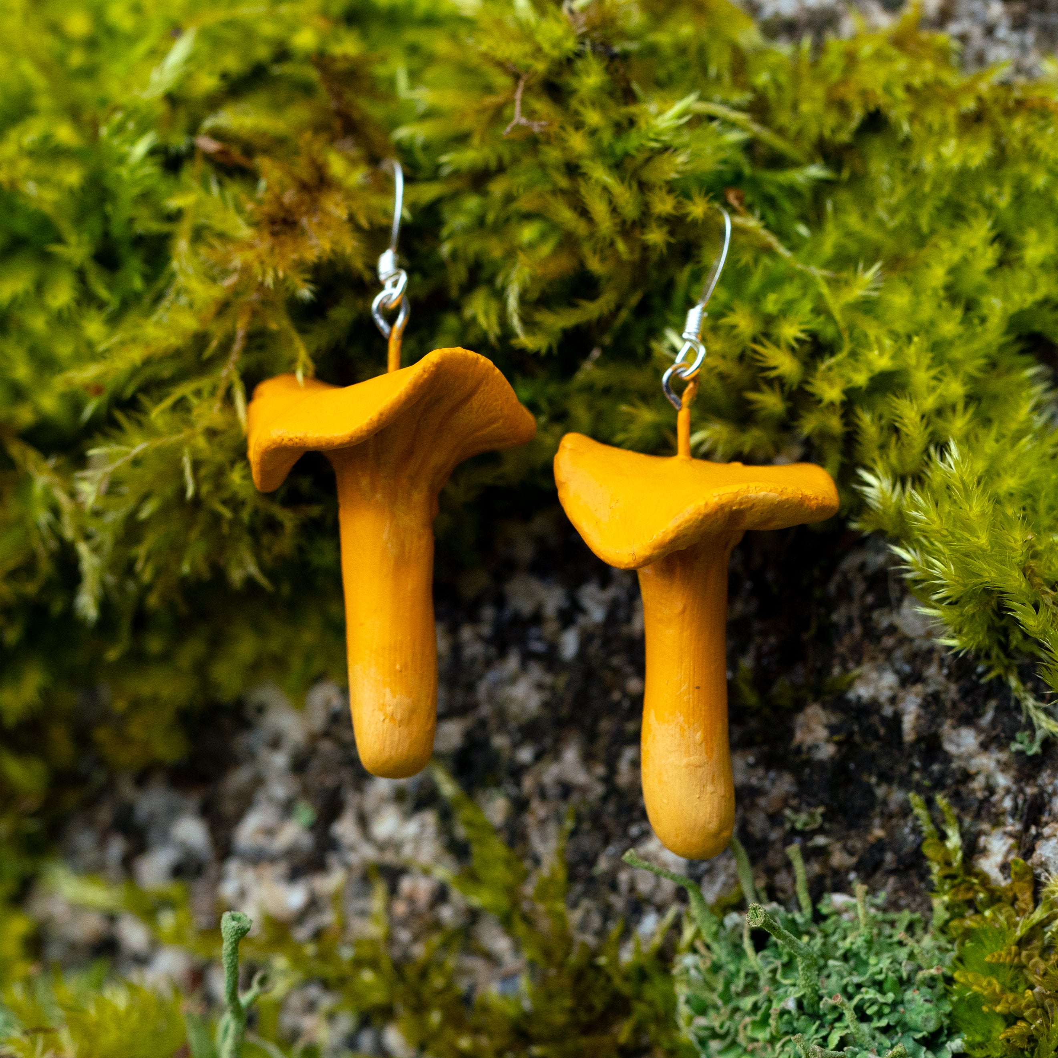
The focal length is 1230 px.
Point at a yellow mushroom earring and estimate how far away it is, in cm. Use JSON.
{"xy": [681, 588], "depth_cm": 10.8}
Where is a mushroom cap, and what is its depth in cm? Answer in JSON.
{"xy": [376, 403], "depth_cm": 10.1}
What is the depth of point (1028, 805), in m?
0.111
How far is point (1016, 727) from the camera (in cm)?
11.3
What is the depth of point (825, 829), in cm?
12.0
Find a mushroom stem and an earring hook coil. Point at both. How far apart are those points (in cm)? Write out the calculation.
Mushroom stem: pixel (386, 614), depth ≈ 11.3 cm
Earring hook coil: pixel (695, 326), depth ≈ 11.7 cm
Gap across the image ≈ 3.9 cm
Depth gap = 11.7 − 11.3 = 0.4 cm
Distance = √(gap across the image² + depth gap²) = √(3.9² + 0.4²) = 3.9 cm
